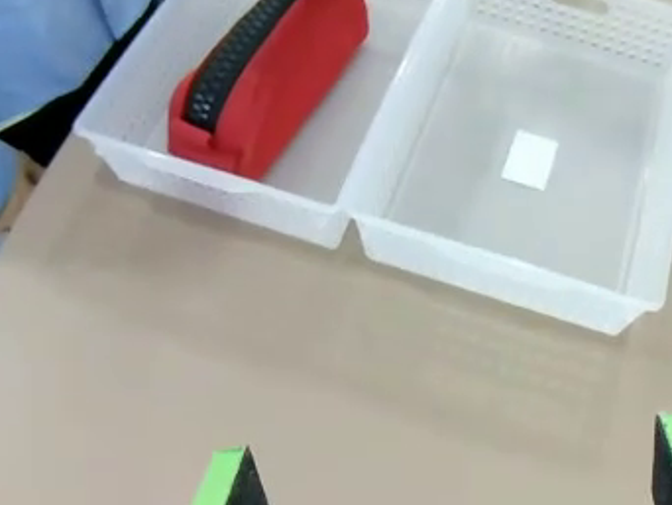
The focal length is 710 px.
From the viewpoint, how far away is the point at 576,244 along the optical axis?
1.694 feet

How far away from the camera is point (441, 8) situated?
54.4 centimetres

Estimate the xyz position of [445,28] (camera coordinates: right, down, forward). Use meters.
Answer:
(0.088, -0.186, 0.568)

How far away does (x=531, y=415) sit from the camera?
461 mm

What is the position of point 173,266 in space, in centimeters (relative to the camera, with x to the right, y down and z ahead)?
(-12.3, 1.0, 53.1)

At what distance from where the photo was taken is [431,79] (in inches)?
22.37

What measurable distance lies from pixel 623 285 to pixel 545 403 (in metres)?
0.109

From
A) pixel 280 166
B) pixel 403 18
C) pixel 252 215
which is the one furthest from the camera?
pixel 403 18

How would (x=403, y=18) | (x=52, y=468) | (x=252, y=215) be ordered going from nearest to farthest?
(x=52, y=468), (x=252, y=215), (x=403, y=18)

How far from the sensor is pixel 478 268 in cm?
46.7

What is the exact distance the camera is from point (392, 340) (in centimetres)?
49.3

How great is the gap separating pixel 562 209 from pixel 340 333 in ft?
0.645

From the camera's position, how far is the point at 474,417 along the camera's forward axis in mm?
463

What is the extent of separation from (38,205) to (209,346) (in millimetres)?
202

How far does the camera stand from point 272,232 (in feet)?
1.767

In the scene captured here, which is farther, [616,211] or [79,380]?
[616,211]

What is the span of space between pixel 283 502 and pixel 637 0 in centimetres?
48.1

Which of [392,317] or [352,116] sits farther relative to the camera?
[352,116]

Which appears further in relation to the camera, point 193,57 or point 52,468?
point 193,57

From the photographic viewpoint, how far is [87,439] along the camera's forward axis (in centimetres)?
47.1

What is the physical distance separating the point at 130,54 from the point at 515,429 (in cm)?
40.2

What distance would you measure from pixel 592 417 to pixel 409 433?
0.126m

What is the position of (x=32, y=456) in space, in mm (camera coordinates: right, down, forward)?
(-219, 144, 466)
